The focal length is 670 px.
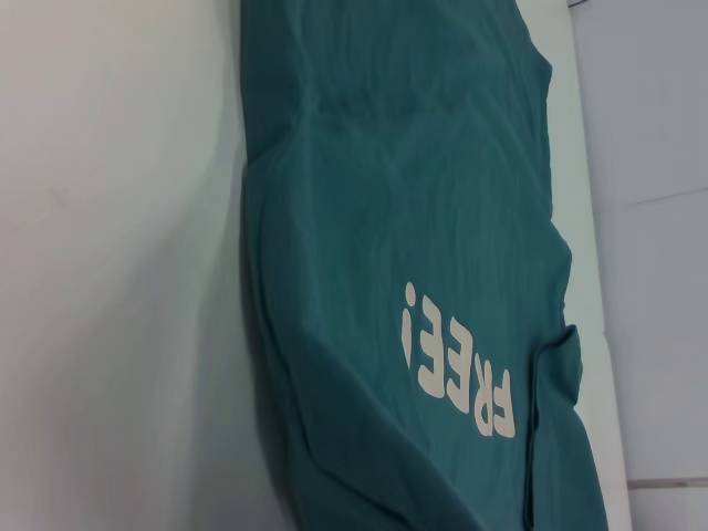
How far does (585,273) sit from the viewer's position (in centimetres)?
83.1

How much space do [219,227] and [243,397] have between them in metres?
0.059

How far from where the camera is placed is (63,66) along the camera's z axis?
187 millimetres

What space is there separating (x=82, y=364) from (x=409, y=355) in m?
0.196

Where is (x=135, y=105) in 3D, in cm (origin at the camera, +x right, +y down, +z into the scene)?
(-6.5, -5.0, 20.9)

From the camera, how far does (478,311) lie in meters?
0.449

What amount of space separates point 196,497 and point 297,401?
4.8 cm

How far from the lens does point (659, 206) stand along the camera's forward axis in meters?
0.910

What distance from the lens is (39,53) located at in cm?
18.1

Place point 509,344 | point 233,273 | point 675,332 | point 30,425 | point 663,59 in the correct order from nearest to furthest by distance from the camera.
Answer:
point 30,425
point 233,273
point 509,344
point 675,332
point 663,59

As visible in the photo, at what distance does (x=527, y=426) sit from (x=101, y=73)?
0.395 meters

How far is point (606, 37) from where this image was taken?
3.462 feet

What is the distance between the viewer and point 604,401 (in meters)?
0.782

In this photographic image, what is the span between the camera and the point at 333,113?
30.2cm

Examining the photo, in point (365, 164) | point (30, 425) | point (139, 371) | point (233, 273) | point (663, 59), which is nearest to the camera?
point (30, 425)

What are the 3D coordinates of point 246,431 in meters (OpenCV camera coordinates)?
(-0.033, 0.054, 0.226)

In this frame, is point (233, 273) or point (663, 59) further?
point (663, 59)

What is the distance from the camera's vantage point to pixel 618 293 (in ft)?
2.949

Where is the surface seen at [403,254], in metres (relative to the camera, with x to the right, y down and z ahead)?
(0.030, -0.008, 0.356)

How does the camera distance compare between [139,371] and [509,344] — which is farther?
[509,344]

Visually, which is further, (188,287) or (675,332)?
(675,332)

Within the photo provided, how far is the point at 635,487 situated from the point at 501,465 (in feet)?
1.526

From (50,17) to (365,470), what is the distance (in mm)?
167
